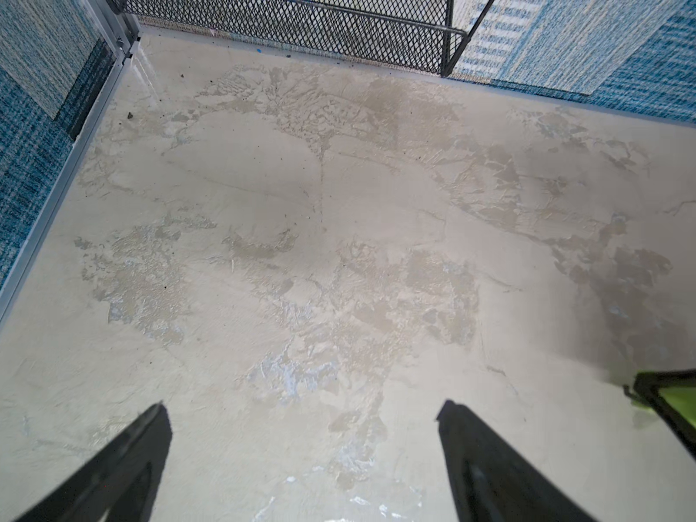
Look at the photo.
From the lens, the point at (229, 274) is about 26.5 centimeters away.
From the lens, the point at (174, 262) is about 26.0 centimeters away.
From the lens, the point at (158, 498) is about 21.0 centimeters away.
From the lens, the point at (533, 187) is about 34.9 centimeters away.
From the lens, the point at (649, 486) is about 27.4 centimeters away.
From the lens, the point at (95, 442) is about 21.1 centimeters away.
